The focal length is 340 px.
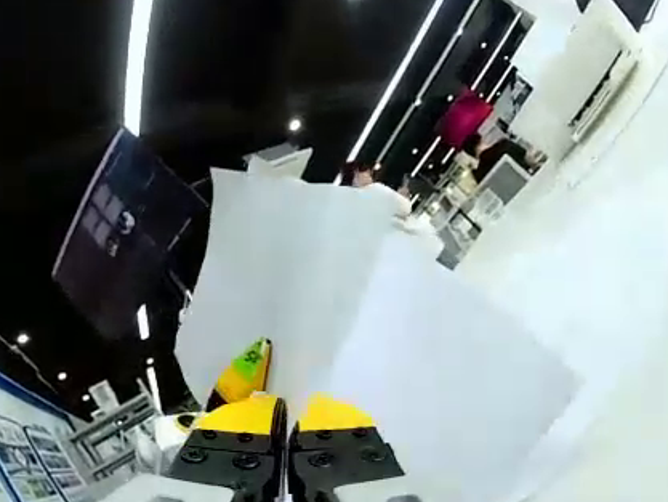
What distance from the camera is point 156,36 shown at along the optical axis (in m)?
1.75

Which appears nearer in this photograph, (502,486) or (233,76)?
(502,486)

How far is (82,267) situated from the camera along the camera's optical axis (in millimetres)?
804

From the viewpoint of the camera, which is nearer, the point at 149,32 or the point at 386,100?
the point at 149,32

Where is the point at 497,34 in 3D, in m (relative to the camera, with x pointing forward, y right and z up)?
(4.762, 3.197, 3.880)

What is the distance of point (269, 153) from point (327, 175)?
60.26 inches

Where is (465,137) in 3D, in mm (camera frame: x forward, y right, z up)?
(2764, 1211, 999)

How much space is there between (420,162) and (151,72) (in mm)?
5376

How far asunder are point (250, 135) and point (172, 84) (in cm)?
109.0

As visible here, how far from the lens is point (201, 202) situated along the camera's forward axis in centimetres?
72.8

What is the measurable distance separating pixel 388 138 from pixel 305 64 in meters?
2.53

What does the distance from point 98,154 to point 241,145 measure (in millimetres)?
1439

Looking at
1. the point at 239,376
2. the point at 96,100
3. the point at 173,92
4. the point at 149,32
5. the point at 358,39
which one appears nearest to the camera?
the point at 239,376

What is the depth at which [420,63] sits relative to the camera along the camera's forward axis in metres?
4.21

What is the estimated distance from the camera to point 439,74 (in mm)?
4710

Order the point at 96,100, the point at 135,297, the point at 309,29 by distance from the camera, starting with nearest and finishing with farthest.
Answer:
the point at 135,297 < the point at 96,100 < the point at 309,29

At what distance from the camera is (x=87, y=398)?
412.5 centimetres

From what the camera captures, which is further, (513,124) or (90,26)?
(90,26)

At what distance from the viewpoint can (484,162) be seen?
232.7 cm

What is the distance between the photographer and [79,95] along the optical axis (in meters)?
1.63

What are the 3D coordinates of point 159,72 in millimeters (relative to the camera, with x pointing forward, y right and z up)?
(1989, -1242, 1324)

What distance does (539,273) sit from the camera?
0.966ft

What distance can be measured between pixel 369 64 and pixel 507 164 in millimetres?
2299
